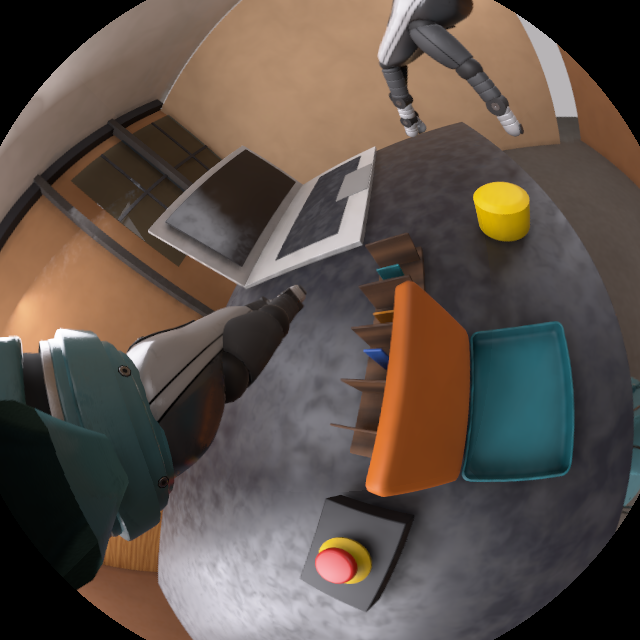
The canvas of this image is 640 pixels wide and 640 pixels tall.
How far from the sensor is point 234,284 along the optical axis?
2232 mm

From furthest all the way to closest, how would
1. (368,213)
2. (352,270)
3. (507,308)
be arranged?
(368,213) → (352,270) → (507,308)

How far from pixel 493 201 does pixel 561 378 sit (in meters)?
0.248

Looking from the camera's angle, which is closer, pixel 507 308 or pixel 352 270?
pixel 507 308

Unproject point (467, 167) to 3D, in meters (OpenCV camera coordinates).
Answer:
(0.363, -0.375, 0.360)

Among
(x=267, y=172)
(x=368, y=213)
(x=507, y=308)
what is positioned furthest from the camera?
(x=267, y=172)

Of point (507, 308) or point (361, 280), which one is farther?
point (361, 280)

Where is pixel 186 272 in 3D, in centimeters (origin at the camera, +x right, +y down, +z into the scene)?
(-128.4, -45.7, 180.9)

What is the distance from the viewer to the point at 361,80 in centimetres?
108.5

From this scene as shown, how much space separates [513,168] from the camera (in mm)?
266

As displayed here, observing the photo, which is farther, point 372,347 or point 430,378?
point 372,347

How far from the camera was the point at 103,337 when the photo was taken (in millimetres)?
1146

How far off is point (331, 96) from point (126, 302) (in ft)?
8.580

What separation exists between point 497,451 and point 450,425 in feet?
0.277

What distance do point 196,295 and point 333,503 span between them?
83.72 inches

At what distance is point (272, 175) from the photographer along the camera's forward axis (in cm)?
89.4

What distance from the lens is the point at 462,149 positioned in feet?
1.324

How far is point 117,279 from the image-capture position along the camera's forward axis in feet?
4.168

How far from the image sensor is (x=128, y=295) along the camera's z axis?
1352 mm

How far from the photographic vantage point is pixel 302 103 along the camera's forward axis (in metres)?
1.400

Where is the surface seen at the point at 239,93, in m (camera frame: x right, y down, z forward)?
(-0.839, -2.361, 1.290)

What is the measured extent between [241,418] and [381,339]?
1.100ft

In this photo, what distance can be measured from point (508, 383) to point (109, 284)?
2.244 meters
